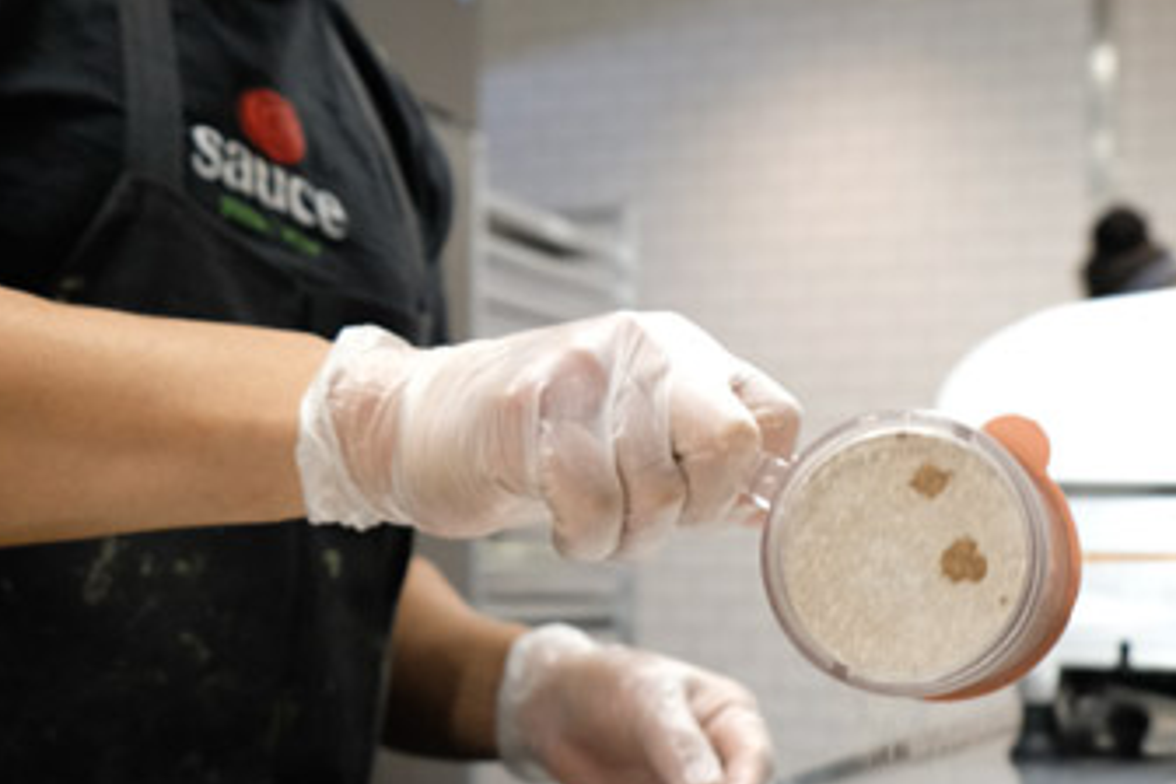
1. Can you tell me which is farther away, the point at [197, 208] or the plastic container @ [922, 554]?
The point at [197, 208]
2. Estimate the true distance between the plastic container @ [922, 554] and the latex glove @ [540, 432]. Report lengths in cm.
13.2 cm
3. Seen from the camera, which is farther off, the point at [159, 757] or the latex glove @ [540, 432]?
The point at [159, 757]
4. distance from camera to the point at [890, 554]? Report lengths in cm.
84.9 cm
